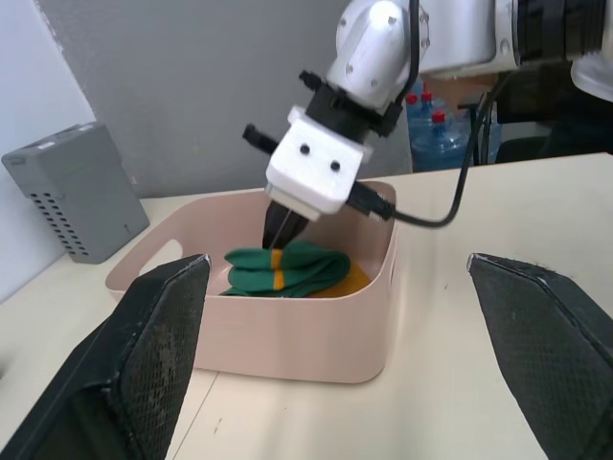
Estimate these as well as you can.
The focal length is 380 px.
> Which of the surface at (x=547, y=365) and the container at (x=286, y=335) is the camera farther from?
container at (x=286, y=335)
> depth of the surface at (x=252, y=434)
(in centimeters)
27.3
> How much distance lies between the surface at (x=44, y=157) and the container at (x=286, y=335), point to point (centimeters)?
43.7
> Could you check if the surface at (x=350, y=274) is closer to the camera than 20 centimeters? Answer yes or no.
no
